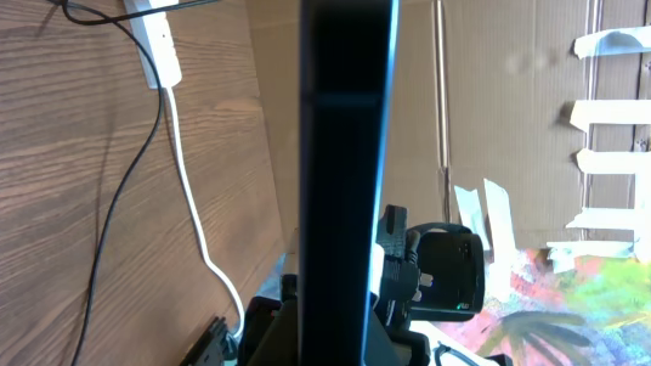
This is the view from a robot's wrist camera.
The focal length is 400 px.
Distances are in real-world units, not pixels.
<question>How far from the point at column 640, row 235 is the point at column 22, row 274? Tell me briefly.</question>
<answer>approx 1.188 meters</answer>
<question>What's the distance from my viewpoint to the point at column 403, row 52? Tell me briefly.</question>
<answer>Approximately 0.919 meters.</answer>
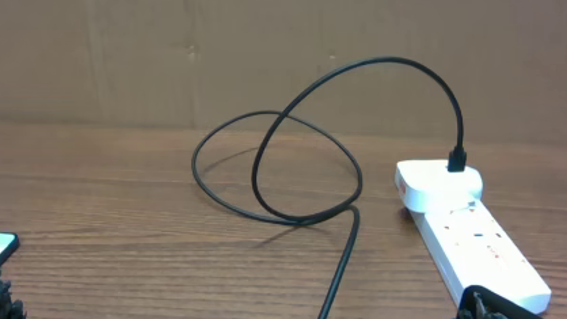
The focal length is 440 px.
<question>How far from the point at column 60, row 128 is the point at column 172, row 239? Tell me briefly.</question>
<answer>approx 0.349 meters</answer>
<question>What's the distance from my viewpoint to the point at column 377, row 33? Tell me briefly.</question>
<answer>Approximately 0.569 meters.</answer>
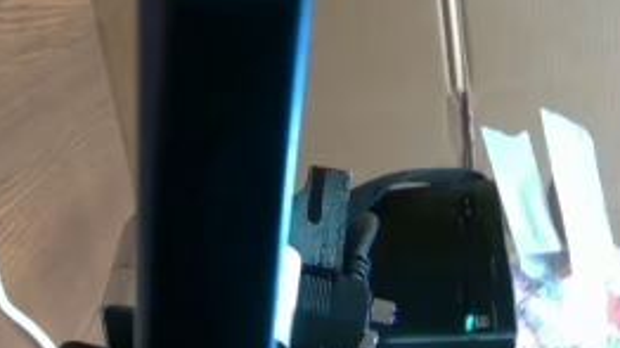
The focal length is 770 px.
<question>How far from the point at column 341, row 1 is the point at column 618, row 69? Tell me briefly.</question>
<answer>approx 0.333 meters</answer>
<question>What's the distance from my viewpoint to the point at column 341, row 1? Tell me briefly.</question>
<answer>Approximately 0.963 meters.</answer>
